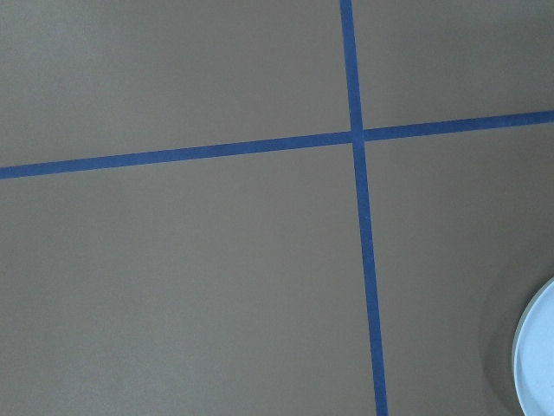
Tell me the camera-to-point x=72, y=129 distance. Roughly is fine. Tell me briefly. It's about 34 cm away.
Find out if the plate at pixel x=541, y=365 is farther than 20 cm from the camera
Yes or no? yes
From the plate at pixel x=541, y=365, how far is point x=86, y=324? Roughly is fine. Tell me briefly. Close to 39 cm.
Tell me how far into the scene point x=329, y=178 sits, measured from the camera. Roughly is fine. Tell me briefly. Looks like 34 cm.
